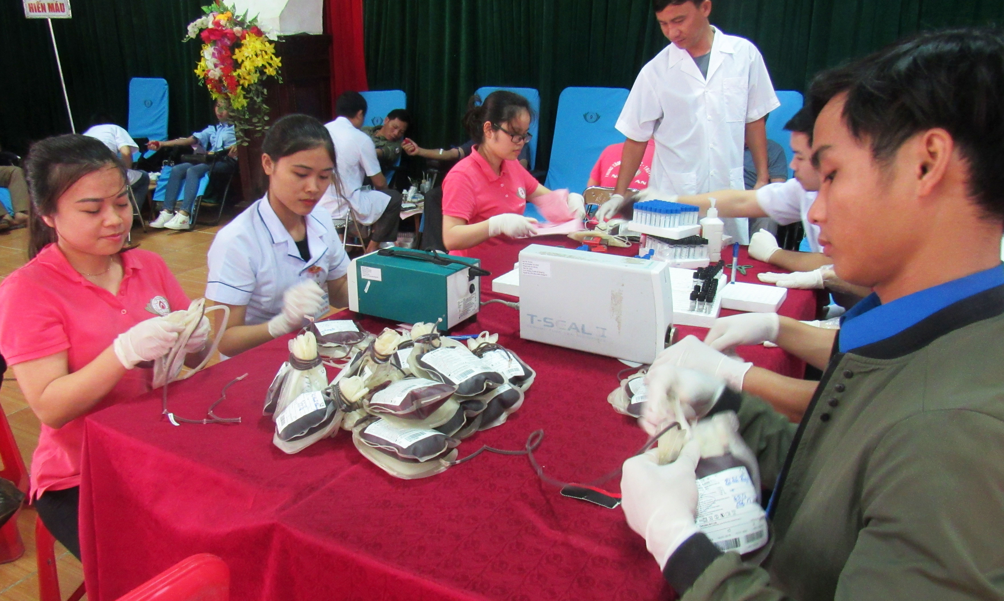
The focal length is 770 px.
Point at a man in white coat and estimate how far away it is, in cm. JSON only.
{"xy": [357, 172], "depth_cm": 427.6}
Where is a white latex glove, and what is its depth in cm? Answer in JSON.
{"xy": [662, 500], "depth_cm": 108.6}
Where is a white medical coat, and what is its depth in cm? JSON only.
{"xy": [699, 117], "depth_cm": 288.2}
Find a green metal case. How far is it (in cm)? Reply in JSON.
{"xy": [415, 287], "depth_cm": 169.4}
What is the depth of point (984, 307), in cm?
100.6
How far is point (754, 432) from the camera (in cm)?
125.4
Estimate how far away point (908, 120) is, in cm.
98.5
